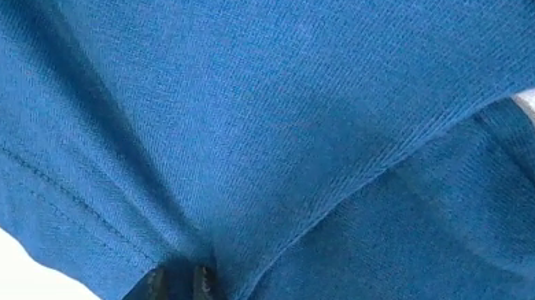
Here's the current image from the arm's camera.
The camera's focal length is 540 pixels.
Measured along the approach axis, the fingertips are short of the blue cloth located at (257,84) by 0.015 m.
With the gripper as reference, the blue cloth sits to the right.
